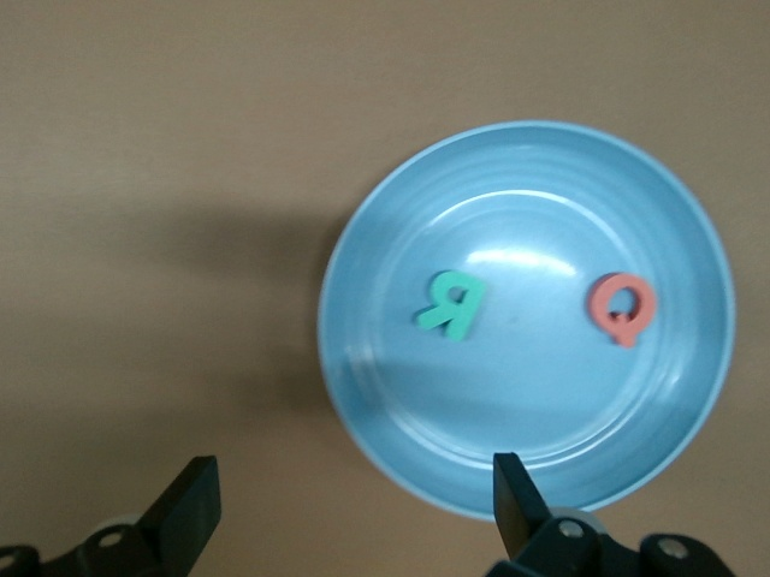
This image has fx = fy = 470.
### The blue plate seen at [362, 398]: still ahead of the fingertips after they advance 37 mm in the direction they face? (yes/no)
Yes

